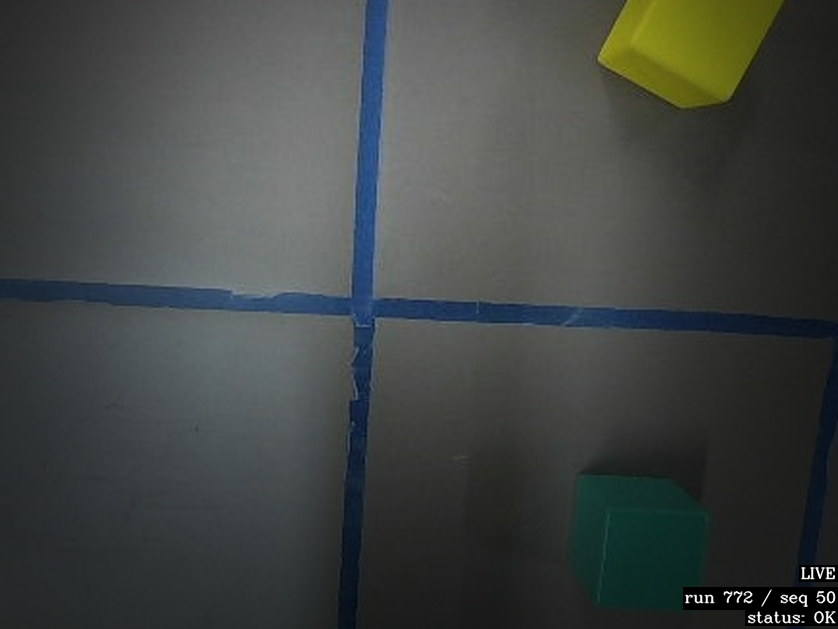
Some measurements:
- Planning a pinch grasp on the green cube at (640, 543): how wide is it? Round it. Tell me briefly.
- 7 cm
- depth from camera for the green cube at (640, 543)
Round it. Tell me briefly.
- 41 cm from the camera.
